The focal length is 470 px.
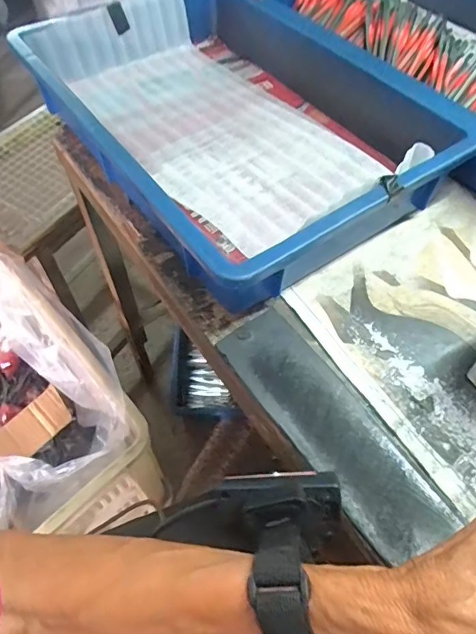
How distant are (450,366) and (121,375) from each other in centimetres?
81.9

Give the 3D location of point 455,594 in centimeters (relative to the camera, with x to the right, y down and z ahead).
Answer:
(8.9, 11.3, 19.7)

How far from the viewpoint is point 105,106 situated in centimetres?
53.5

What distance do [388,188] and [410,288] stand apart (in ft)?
0.307

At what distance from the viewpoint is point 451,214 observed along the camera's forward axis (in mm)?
460

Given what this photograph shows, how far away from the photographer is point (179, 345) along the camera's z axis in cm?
101.2

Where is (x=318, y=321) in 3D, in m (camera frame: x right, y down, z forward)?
(0.067, 0.003, 0.391)

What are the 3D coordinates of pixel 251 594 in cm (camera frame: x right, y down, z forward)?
(0.6, 12.7, 22.0)

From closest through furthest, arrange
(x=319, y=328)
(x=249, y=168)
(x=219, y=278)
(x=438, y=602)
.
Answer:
(x=438, y=602), (x=219, y=278), (x=319, y=328), (x=249, y=168)

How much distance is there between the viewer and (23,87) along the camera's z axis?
143.6 centimetres

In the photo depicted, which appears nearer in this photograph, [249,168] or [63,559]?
[63,559]

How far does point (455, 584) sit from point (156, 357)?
3.104ft

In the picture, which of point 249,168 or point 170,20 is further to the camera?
point 170,20

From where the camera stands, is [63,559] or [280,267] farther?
[280,267]

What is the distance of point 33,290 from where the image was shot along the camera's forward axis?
74.0cm

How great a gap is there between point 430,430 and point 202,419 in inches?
25.73

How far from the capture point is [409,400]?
0.354m

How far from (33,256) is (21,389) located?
1.005 ft

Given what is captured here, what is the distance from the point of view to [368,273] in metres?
0.419

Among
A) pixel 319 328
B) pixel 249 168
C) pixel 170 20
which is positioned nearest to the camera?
pixel 319 328

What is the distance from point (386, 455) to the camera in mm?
320

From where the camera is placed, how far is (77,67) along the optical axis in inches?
20.81

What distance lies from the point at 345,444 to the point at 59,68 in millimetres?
492
